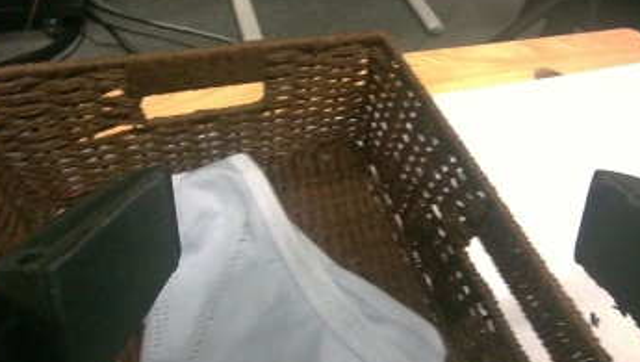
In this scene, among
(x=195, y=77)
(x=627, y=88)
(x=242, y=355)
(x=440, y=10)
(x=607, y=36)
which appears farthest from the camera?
(x=440, y=10)

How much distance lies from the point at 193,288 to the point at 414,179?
0.511ft

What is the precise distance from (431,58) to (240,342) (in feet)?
1.374

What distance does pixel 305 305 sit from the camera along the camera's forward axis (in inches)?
8.53

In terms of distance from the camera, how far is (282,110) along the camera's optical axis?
30.5 centimetres

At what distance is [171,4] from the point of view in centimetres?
153.3

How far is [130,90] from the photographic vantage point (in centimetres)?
24.9

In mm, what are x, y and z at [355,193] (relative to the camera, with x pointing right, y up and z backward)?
(30, -11, -334)

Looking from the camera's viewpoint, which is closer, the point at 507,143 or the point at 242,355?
the point at 242,355

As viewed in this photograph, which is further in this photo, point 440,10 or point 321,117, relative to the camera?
point 440,10

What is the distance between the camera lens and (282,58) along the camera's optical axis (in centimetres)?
26.5

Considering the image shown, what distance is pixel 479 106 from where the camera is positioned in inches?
16.78

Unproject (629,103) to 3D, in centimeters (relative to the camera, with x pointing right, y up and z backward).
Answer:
(37.3, 9.4, -46.0)

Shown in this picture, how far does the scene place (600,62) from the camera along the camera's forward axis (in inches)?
21.22

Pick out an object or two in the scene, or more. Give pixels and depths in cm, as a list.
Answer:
- garment (262, 305): 22.2 cm
- basket (336, 75): 29.3 cm

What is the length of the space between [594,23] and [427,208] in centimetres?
152.4

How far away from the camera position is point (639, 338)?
29.1 centimetres

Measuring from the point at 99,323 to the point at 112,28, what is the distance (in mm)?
1603
